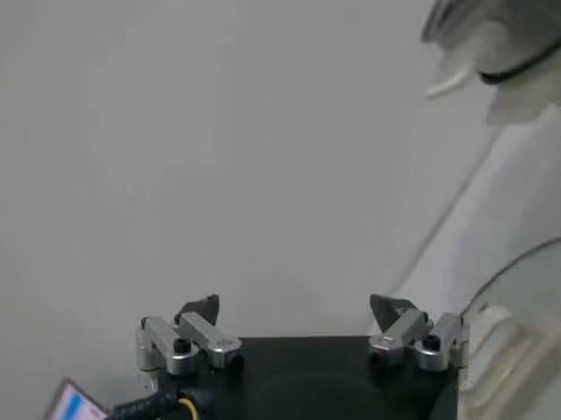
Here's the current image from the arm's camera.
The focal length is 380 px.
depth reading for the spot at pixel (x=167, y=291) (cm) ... 72.2
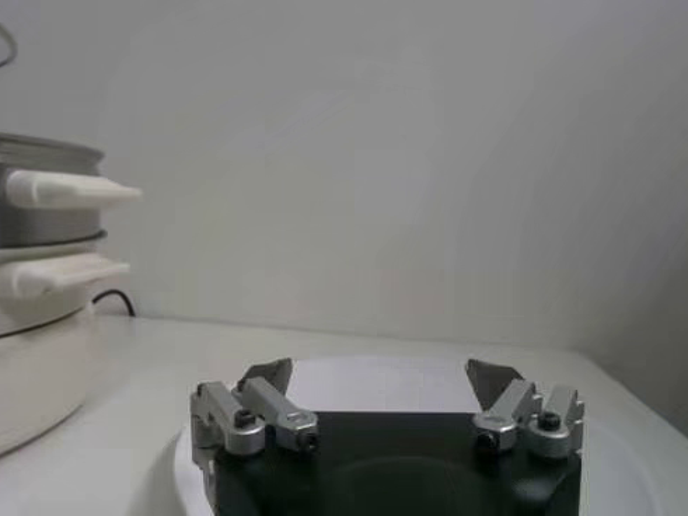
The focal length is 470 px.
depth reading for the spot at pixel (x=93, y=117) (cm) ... 66.6
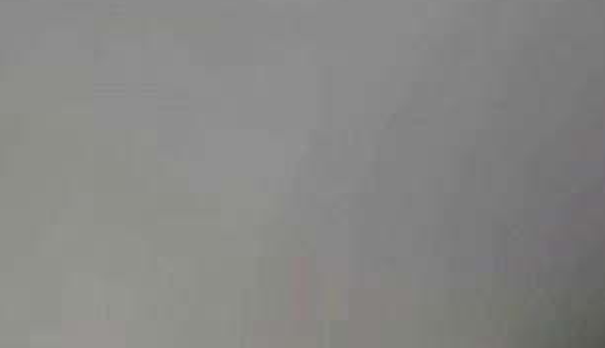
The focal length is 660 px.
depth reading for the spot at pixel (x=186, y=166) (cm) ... 65.8
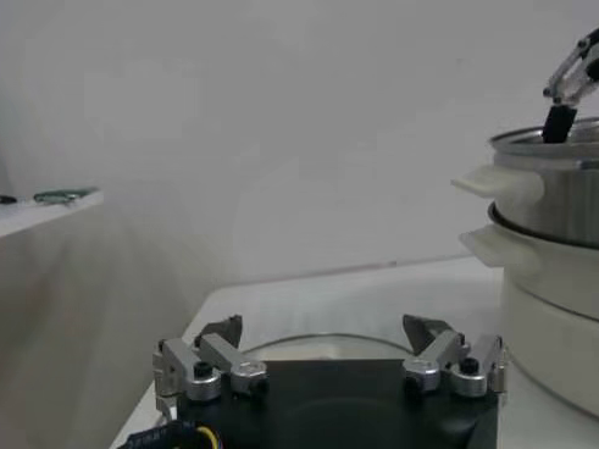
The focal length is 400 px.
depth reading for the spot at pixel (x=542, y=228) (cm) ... 30.9
